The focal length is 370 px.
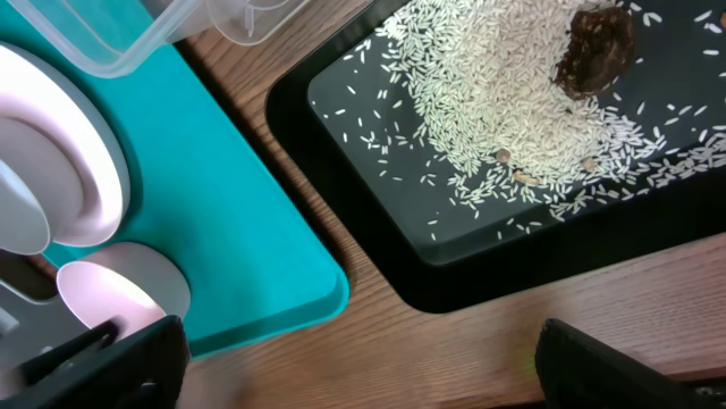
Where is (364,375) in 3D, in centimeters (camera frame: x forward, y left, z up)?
(38.6, -0.5, -18.2)

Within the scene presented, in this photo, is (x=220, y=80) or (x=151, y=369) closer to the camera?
(x=151, y=369)

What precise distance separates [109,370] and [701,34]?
0.856 feet

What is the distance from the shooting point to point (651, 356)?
285 mm

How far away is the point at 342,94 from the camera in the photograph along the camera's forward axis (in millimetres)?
233

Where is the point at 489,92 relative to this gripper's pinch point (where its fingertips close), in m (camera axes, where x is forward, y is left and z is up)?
(0.114, -0.074, 0.098)

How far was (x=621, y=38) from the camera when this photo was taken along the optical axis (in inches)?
6.59

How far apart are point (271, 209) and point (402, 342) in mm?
175

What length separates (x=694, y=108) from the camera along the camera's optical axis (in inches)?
7.52

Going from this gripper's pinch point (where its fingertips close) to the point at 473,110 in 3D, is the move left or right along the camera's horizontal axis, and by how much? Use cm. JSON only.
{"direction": "right", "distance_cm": 6.7}

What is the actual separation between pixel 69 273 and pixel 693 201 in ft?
1.55

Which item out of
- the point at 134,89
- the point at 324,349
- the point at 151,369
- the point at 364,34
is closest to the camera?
the point at 151,369

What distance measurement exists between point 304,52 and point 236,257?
19.5cm

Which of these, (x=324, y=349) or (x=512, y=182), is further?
(x=324, y=349)

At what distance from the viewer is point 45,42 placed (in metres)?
0.26

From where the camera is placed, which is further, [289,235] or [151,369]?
[289,235]

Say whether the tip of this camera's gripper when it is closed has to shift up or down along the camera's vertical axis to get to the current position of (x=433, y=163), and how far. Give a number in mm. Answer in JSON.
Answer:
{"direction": "up", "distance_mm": 61}

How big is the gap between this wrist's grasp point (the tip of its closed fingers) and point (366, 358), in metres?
0.30

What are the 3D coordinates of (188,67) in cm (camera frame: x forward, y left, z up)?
(23.6, 11.0, 8.7)

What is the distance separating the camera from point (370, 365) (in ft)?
1.23

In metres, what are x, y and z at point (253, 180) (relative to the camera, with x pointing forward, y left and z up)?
(0.284, 0.082, 0.018)

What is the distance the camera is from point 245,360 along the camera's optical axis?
16.79 inches

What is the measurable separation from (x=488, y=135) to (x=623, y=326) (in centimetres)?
18.9

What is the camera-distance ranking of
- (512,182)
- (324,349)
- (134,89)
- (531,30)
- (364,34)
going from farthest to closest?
(324,349), (134,89), (512,182), (364,34), (531,30)

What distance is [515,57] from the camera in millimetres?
195

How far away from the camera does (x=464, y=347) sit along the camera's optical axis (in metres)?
0.33

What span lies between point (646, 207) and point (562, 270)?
2.43 inches
